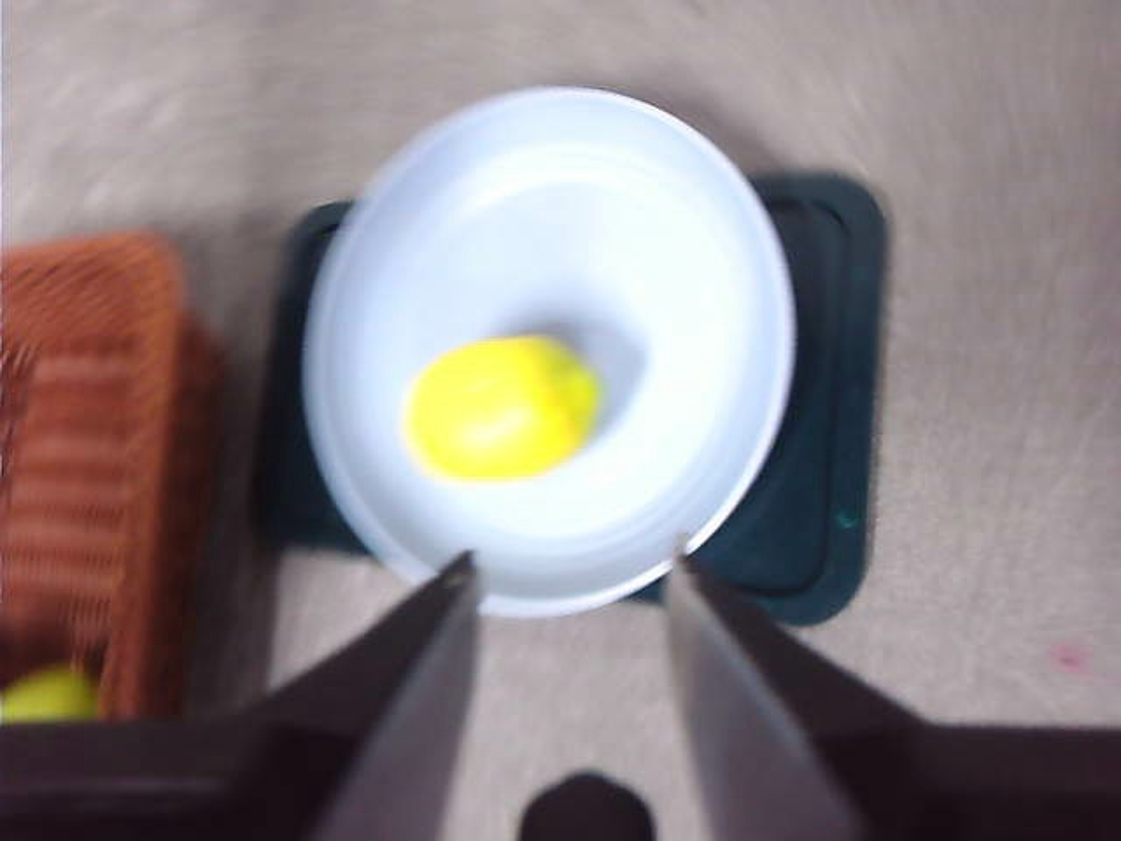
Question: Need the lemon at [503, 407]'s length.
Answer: about 68 millimeters

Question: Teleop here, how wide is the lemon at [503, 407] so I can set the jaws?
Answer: about 47 millimeters

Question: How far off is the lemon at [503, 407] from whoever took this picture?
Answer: about 260 millimeters

